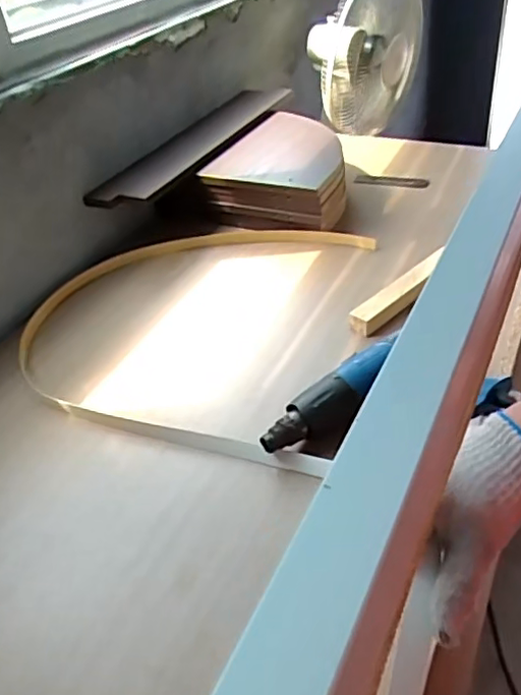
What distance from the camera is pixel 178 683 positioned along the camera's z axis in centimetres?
55.2

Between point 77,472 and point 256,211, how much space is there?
0.651 metres

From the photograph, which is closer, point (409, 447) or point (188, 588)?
point (409, 447)

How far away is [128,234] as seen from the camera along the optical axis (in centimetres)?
122.1

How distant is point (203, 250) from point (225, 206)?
11.9cm

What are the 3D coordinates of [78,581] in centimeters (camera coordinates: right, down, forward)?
(-19.1, 24.7, 65.6)

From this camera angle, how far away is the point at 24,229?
104.1cm

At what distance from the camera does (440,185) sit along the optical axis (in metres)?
1.286

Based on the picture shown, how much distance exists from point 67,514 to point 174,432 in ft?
0.521

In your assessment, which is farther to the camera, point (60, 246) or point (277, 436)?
point (60, 246)

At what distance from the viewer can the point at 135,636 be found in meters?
0.597

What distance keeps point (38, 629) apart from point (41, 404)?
1.079 ft

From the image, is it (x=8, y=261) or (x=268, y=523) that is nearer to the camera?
(x=268, y=523)

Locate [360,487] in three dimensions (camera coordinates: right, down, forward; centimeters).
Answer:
(2.2, 3.0, 13.3)

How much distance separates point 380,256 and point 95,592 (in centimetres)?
74.4

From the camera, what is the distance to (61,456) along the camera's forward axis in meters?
0.797

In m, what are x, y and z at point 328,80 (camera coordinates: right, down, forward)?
(0.180, -0.704, 1.637)

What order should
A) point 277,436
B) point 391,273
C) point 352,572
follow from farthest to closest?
1. point 391,273
2. point 277,436
3. point 352,572

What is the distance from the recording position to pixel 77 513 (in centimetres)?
73.3

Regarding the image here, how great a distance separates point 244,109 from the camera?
1.441 m

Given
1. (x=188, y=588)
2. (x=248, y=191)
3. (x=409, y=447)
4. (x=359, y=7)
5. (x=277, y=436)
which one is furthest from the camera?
(x=359, y=7)

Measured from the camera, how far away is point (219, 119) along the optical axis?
4.690ft

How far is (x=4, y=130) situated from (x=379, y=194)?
78.0 centimetres
